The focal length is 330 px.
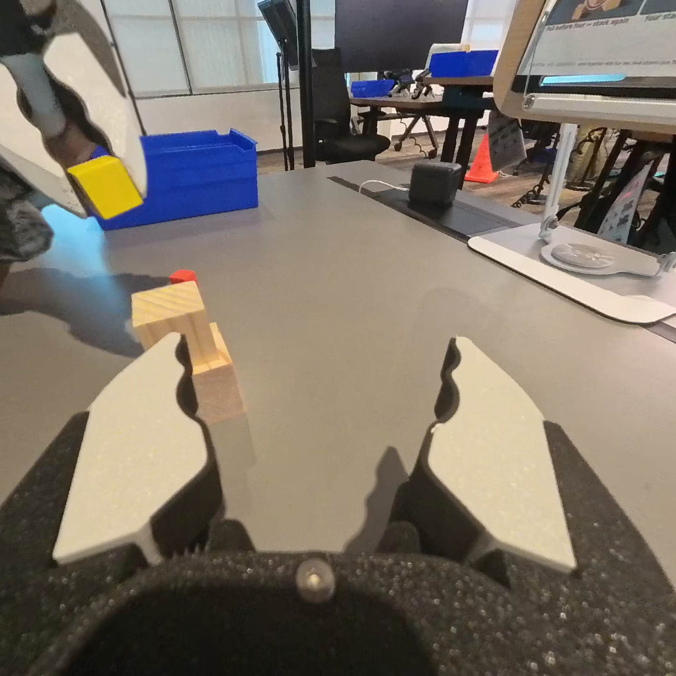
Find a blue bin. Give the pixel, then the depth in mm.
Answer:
(189, 179), 530 mm

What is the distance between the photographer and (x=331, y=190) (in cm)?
69.8

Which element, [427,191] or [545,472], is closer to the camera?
[545,472]

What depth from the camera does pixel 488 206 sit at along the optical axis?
60.7 centimetres

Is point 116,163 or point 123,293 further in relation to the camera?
point 123,293

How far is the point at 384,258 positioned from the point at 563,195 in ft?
11.86

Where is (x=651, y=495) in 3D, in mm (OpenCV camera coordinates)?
(178, 90, 195)

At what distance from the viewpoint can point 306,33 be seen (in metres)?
1.17

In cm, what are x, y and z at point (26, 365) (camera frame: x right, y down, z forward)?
(-27.7, 2.5, 27.1)

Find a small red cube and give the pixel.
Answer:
(183, 276)

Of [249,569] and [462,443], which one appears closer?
[249,569]

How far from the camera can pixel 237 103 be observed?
4518mm

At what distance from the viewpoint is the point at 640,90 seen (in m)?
0.31

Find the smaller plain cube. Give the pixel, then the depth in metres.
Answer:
[169, 316], 0.177 metres

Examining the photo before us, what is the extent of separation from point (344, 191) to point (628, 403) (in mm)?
593

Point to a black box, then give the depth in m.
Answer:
[434,183], 0.587 m

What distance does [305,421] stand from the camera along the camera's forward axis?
23.1 cm

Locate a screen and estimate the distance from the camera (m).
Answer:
(611,27), 0.319 m

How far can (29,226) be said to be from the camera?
0.944 feet

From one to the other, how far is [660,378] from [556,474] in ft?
0.93

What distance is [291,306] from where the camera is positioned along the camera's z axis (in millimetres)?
351

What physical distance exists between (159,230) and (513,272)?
523 mm

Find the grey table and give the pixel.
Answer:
(349, 280)
